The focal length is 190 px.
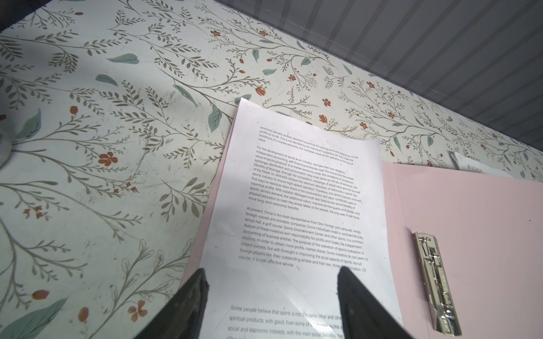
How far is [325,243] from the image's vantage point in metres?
0.209

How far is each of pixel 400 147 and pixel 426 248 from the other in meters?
0.161

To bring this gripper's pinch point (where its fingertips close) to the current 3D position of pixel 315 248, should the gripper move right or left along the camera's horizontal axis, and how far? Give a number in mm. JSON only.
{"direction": "right", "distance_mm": 48}

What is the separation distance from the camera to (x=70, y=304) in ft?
0.437

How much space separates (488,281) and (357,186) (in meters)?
0.216

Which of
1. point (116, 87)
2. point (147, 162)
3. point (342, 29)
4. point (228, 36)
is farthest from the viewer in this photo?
point (342, 29)

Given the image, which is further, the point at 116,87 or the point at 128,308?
the point at 116,87

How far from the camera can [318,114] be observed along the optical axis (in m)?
0.305

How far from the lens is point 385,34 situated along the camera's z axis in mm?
401

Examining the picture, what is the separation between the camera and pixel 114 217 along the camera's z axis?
0.163 meters

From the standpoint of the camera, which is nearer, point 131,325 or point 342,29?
point 131,325

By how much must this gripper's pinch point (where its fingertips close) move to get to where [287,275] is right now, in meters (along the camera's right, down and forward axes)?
(0.016, 0.045, 0.090)

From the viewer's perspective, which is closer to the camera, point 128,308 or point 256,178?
point 128,308

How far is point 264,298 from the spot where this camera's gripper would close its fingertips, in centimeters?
9.5

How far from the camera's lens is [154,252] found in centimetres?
16.1

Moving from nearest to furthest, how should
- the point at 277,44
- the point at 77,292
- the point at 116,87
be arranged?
the point at 77,292
the point at 116,87
the point at 277,44

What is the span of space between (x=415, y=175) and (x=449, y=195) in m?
0.069

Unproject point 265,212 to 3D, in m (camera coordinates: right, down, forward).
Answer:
(-0.006, 0.043, 0.205)

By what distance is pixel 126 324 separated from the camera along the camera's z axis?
13.7cm

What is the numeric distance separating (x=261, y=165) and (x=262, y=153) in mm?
16

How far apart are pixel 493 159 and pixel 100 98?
0.714 m

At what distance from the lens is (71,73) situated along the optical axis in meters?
0.207

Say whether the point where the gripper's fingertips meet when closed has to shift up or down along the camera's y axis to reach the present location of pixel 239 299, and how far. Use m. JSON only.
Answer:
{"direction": "down", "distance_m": 0.054}

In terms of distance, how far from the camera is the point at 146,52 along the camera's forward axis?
252 millimetres

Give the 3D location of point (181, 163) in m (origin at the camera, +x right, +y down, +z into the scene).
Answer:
(-0.095, -0.005, 0.202)

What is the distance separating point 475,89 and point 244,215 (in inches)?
24.79

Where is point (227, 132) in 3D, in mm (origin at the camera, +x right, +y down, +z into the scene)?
(-55, -42, 237)
